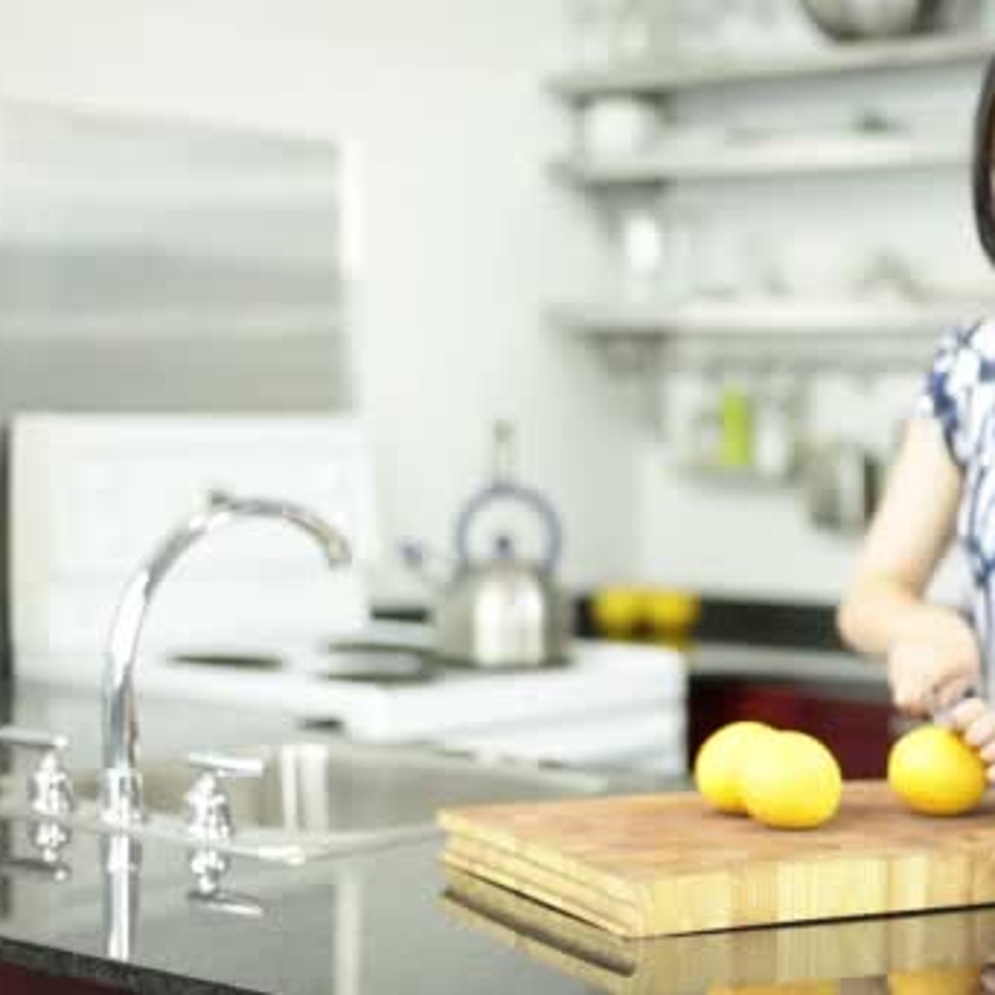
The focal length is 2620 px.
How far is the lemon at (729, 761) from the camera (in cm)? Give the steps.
Opposite edges: (753, 720), (720, 812)
Physical size: about 7.5 cm
Size in the image = sqrt((753 - 720)^2 + (812 - 720)^2) = 98 px
Distance from the camera = focal length * physical size / size in the image = 2620 * 7.5 / 98 = 200.5 cm
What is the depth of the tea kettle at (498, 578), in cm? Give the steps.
Opposite edges: (492, 428), (569, 656)
Physical size: about 36.7 cm
Size in the image = sqrt((569 - 492)^2 + (656 - 428)^2) = 241 px
Distance from the camera = focal length * physical size / size in the image = 2620 * 36.7 / 241 = 399.0 cm
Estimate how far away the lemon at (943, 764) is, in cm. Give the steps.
Opposite edges: (886, 769), (985, 769)
Physical size: about 7.6 cm
Size in the image = 985 - 886 = 99 px
Distance from the camera = focal length * physical size / size in the image = 2620 * 7.6 / 99 = 201.1 cm
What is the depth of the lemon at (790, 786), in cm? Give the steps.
Opposite edges: (738, 779), (842, 779)
Physical size: about 7.8 cm
Size in the image = 842 - 738 = 104 px
Distance from the camera = focal length * physical size / size in the image = 2620 * 7.8 / 104 = 196.5 cm
